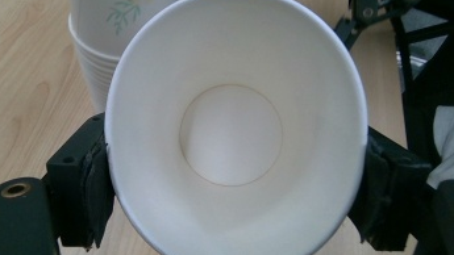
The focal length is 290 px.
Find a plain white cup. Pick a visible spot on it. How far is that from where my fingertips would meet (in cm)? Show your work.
Where the fingertips would meet: at (216, 130), depth ≈ 11.2 cm
Plain white cup: at (236, 111), depth ≈ 11.0 cm
Forward = object depth - fingertip depth = 11.0 - 11.2 = -0.2 cm
Right of the fingertips ≈ 0.8 cm
Down from the fingertips ≈ -0.7 cm
Total distance = √(forward² + right² + down²) = √((-0.2)² + 0.8² + (-0.7)²) = 1.1 cm
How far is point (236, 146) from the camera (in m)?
0.111
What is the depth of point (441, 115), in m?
0.316
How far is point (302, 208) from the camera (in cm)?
8.2
